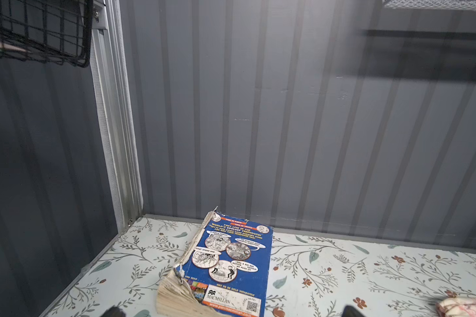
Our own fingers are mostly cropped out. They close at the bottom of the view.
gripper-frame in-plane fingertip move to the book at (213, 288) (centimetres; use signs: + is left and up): [2, -14]
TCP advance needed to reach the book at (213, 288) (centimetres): 13
